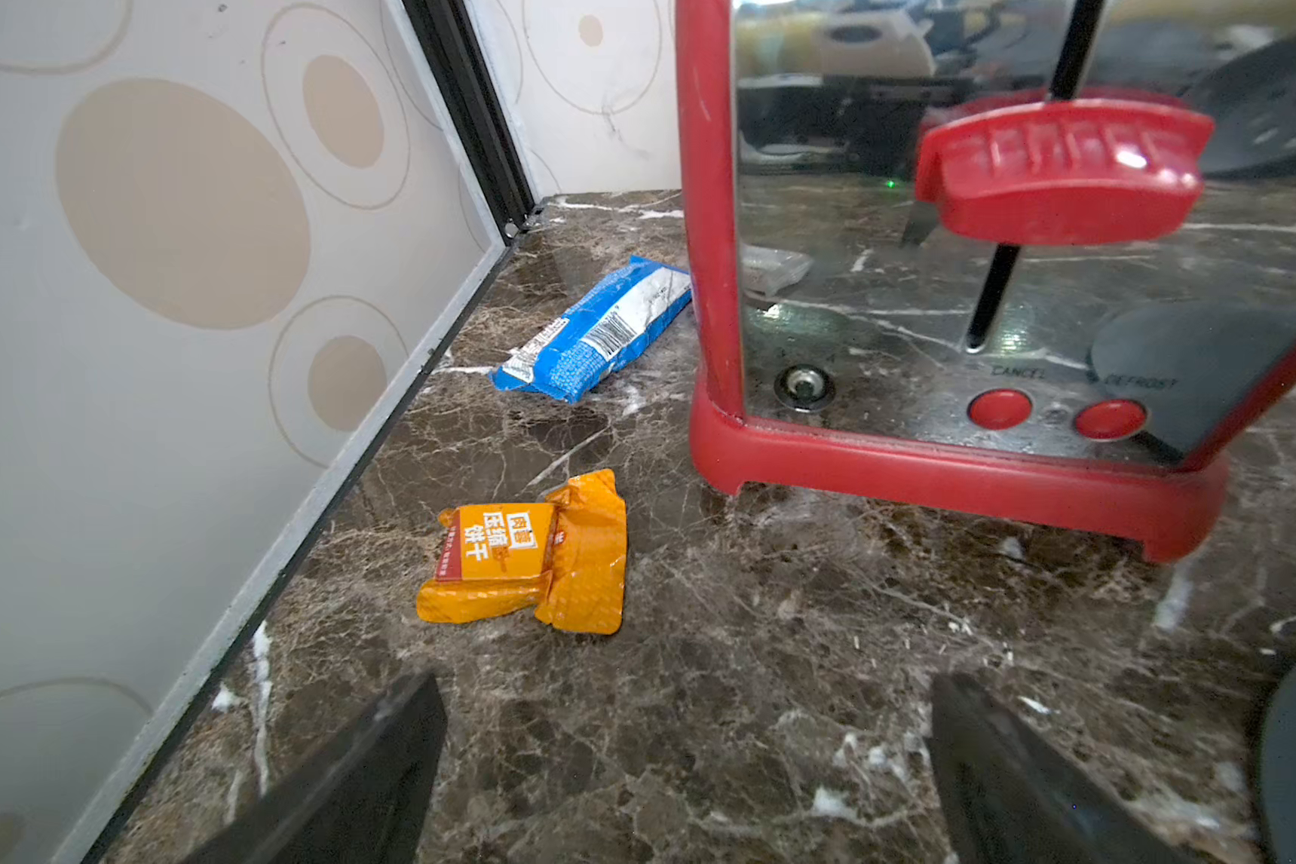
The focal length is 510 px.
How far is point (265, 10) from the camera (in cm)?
26.7
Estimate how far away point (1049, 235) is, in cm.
9.4
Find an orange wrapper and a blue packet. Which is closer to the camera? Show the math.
Orange wrapper: pixel (525, 554), depth ≈ 19.2 cm
Blue packet: pixel (605, 331), depth ≈ 26.9 cm
Comparison: 19.2 < 26.9
Closer to the camera: orange wrapper
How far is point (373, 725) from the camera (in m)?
0.077
